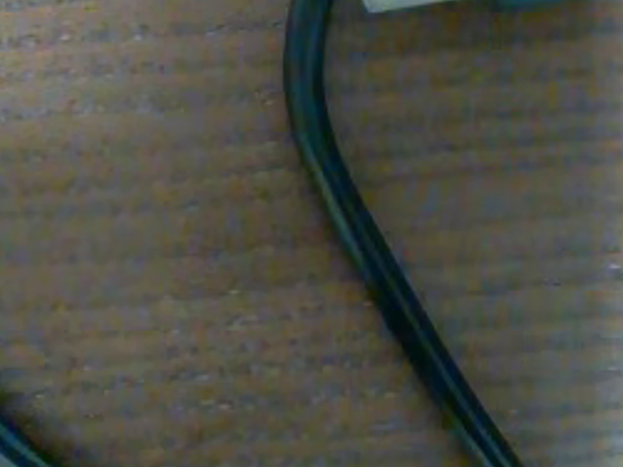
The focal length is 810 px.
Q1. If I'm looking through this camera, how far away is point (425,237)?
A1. ~0.095 m.

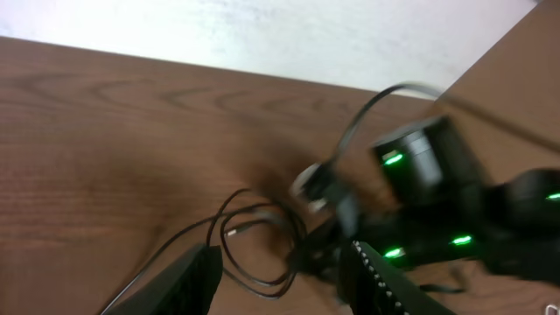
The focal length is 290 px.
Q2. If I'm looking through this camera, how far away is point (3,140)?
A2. ~0.355 m.

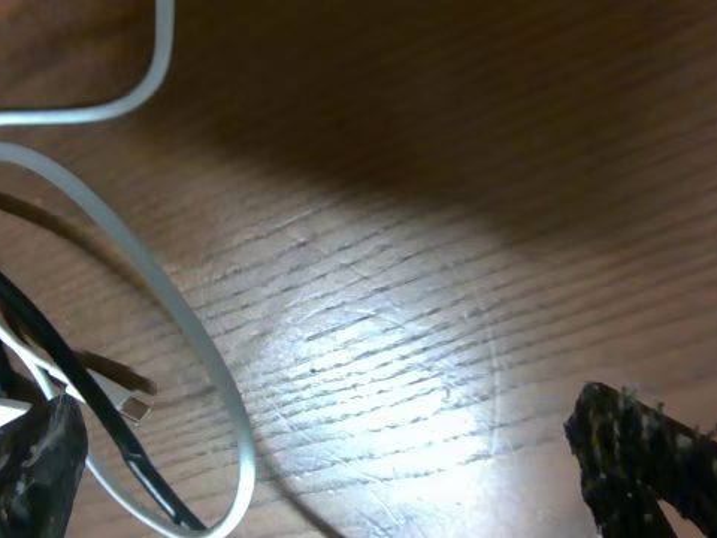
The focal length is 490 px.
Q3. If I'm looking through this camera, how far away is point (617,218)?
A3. ~0.132 m.

